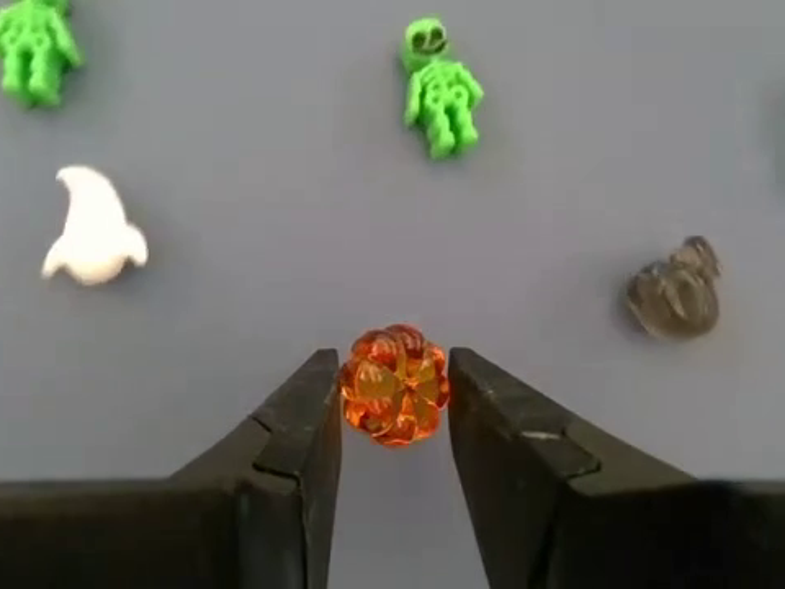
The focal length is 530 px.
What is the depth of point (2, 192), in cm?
13.0
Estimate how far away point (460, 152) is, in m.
0.139
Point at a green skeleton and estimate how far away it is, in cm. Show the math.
Location: (447, 92)
Endpoints: (407, 89), (479, 85)
Apparent span = sqrt((479 - 407)^2 + (89 - 85)^2) = 72 px
Actual span: about 1.8 cm
Distance from the camera = focal length * actual span / apparent span = 530 * 1.8 / 72 = 13.2 cm
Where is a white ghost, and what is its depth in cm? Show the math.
Location: (102, 239)
Endpoints: (91, 286), (107, 179)
Apparent span = sqrt((107 - 91)^2 + (286 - 179)^2) = 108 px
Actual span: about 2.6 cm
Distance from the camera = focal length * actual span / apparent span = 530 * 2.6 / 108 = 12.8 cm
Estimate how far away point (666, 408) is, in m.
0.136
